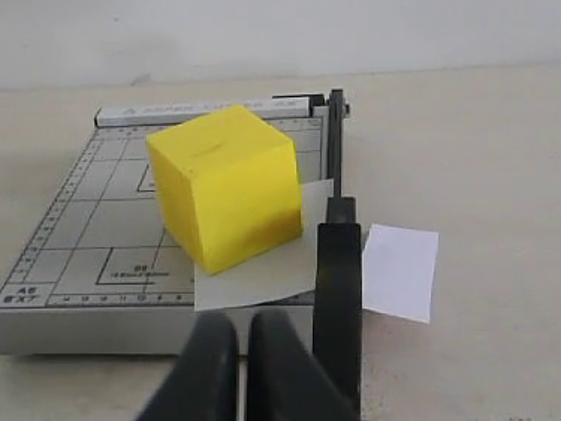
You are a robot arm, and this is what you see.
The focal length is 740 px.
Calculate the distance from the spot at (x=530, y=113) to the spot at (x=455, y=225). Answer in mm. Answer in JSON.
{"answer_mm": 166}
which of the spot at (x=150, y=32) and the spot at (x=371, y=363) does the camera see from farther away
Answer in JSON.
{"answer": "spot at (x=150, y=32)"}
For this image, determine the depth of the spot at (x=145, y=394). Answer in mm. Answer in JSON.
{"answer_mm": 381}
Estimate depth: the spot at (x=280, y=222). Answer in mm. Answer in JSON.
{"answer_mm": 403}
From the spot at (x=371, y=363), how far is the spot at (x=145, y=394), in mm? Answer in JSON.
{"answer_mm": 117}
